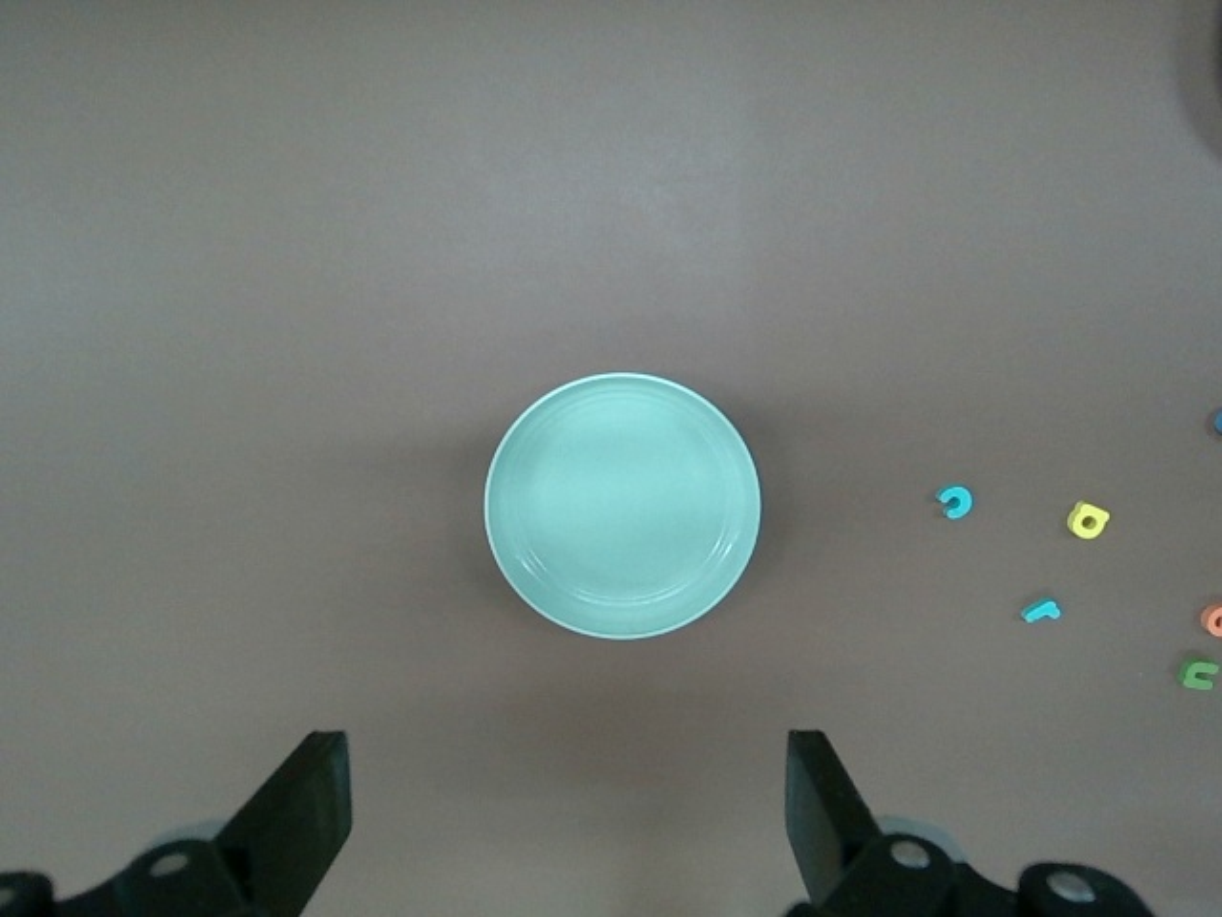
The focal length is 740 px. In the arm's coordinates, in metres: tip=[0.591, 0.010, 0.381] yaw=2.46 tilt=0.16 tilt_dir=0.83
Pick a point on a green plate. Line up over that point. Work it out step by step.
Green plate: at (623, 505)
Where the gripper would land: (607, 421)
Error right in the picture ≈ 0.010 m
Error up in the picture ≈ -0.063 m
Picture right, in the arm's axes = (cos(yaw), sin(yaw)) = (cos(2.46), sin(2.46)) = (-0.777, 0.630)
Picture up, in the arm's axes = (-sin(yaw), cos(yaw)) = (-0.630, -0.777)
Move = error right × picture right + error up × picture up = 0.010 × (-0.777, 0.630) + (-0.063) × (-0.630, -0.777) = (0.032, 0.055) m
New position = tip + move = (0.591, 0.010) + (0.032, 0.055) = (0.623, 0.065) m
Length of the move = √(0.032² + 0.055²) = 0.064 m
Already lined up (within 0.02 m)? 0.064 ≥ 0.02, so no
